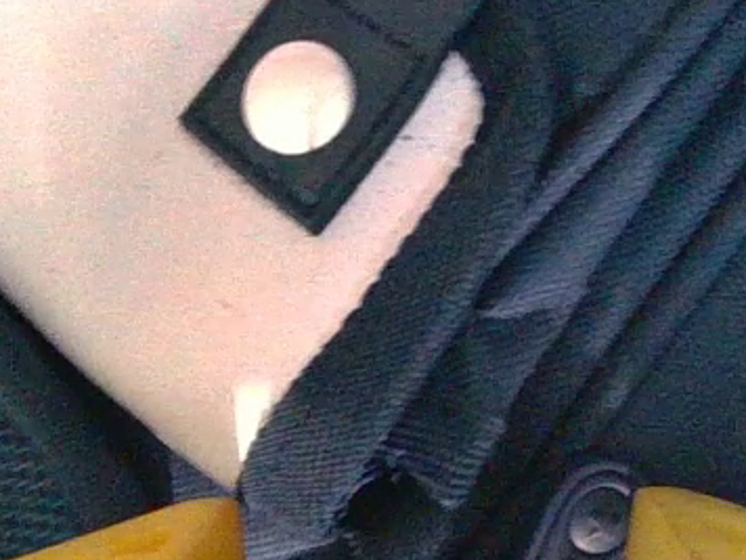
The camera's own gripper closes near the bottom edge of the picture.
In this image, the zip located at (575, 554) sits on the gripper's right.
